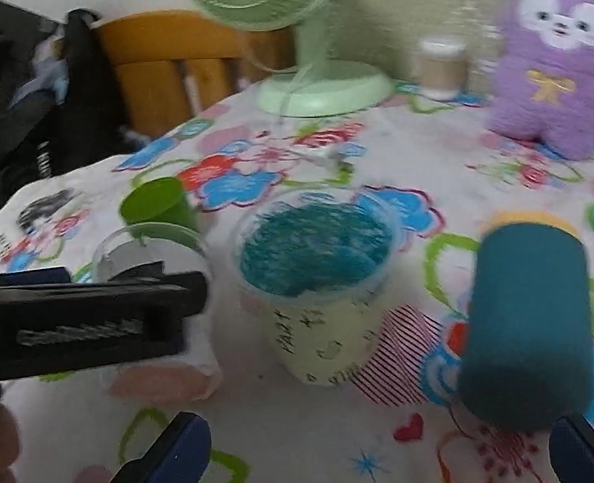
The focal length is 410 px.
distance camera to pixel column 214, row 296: 0.26 m
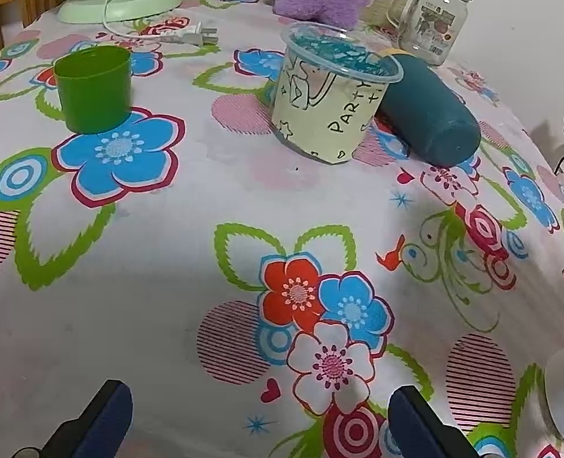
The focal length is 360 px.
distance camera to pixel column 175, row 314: 0.15 m
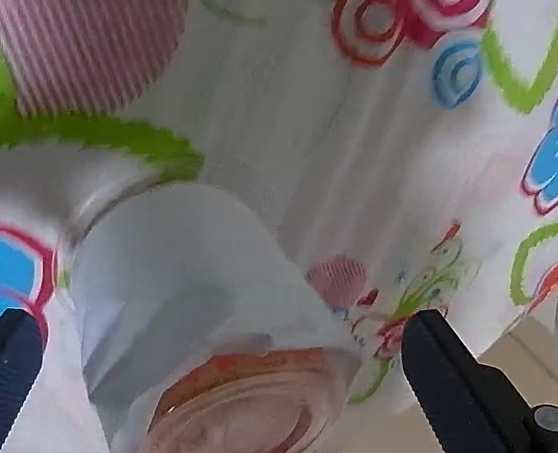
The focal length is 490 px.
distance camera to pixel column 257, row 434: 0.11 m
